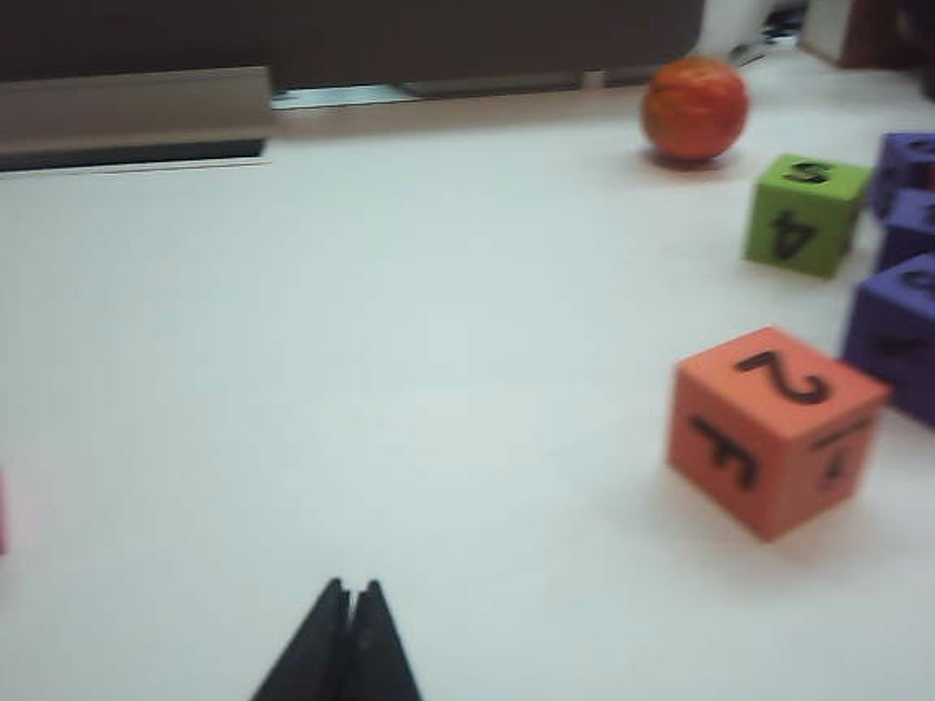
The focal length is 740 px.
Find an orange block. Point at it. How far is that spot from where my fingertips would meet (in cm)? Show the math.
Where the fingertips would meet: at (355, 611), depth ≈ 9.6 cm
Orange block: at (773, 429), depth ≈ 24.4 cm
Forward = object depth − fingertip depth = 24.4 − 9.6 = 14.8 cm
Right of the fingertips ≈ 12.4 cm
Down from the fingertips ≈ -0.2 cm
Total distance = √(forward² + right² + down²) = √(14.8² + 12.4² + (-0.2)²) = 19.3 cm
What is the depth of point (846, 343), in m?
0.33
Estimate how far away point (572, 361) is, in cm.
36.9
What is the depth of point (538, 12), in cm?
70.7
